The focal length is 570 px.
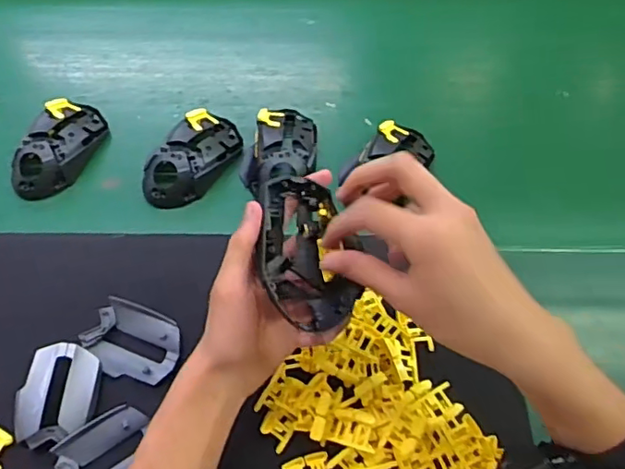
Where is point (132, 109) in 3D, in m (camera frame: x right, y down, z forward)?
(-0.197, -0.137, 0.603)

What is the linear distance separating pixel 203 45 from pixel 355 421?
1.549 feet

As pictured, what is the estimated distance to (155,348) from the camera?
1.554 feet

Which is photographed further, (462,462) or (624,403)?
(462,462)

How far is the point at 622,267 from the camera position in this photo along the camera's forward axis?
0.558 meters

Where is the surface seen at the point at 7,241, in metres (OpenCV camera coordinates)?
(-0.297, 0.007, 0.528)

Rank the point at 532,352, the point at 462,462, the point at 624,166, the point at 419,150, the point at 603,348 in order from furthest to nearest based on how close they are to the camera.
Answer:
the point at 624,166
the point at 419,150
the point at 603,348
the point at 462,462
the point at 532,352

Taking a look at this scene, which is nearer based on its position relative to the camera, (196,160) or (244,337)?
(244,337)

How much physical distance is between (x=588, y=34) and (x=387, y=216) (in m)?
1.061

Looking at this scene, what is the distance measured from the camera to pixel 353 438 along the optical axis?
43.8 centimetres

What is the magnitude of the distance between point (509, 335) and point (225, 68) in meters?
0.452

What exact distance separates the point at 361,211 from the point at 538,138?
122.8 cm

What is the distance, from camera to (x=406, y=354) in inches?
19.27

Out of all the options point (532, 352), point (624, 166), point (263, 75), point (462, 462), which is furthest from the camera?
point (624, 166)

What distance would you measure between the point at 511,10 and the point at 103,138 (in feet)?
3.688

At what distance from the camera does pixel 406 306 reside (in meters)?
0.371

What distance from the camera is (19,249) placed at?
529mm

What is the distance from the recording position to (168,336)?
475mm

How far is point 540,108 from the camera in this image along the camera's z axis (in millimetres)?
1415

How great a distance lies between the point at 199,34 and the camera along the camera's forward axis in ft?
2.340

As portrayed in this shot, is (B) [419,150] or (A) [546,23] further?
(A) [546,23]

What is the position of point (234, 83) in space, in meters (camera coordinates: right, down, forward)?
(-0.090, -0.173, 0.643)
